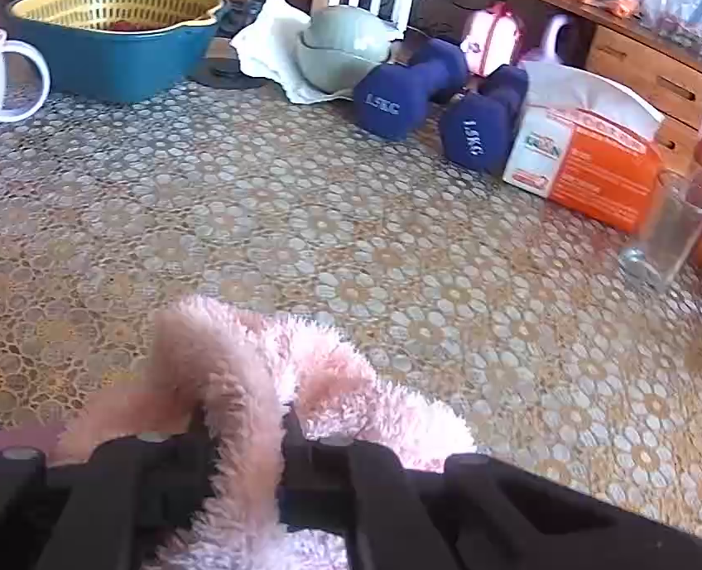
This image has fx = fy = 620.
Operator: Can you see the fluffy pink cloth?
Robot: yes
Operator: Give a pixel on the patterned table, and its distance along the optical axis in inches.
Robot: (x=177, y=234), 14.2 inches
